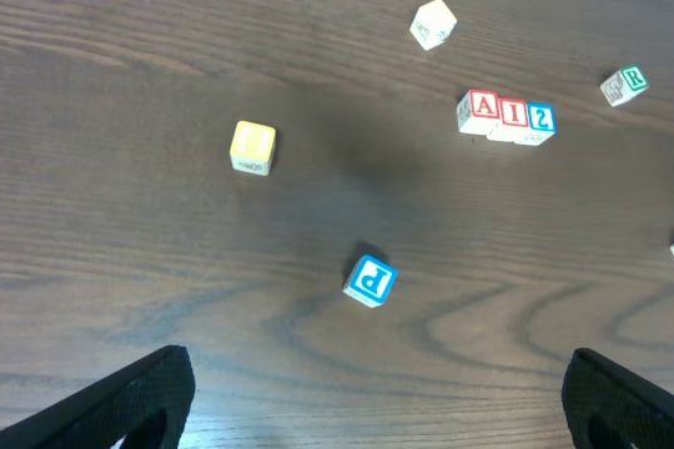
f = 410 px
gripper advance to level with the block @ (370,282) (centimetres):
18.7
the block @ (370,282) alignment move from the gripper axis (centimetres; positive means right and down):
[-0.3, 10.3]
